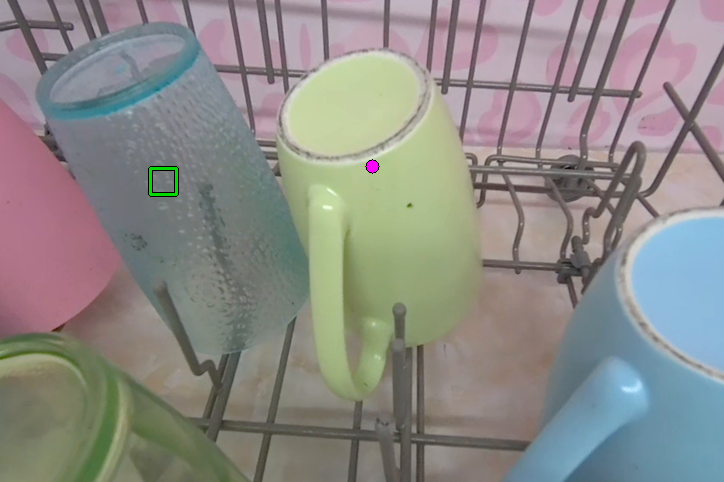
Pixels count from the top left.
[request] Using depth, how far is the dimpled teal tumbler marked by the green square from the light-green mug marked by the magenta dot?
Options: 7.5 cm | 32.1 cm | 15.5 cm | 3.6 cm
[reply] 7.5 cm
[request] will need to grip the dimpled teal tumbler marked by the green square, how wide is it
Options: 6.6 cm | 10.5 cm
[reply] 6.6 cm
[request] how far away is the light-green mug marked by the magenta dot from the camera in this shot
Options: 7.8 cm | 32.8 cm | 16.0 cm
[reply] 16.0 cm
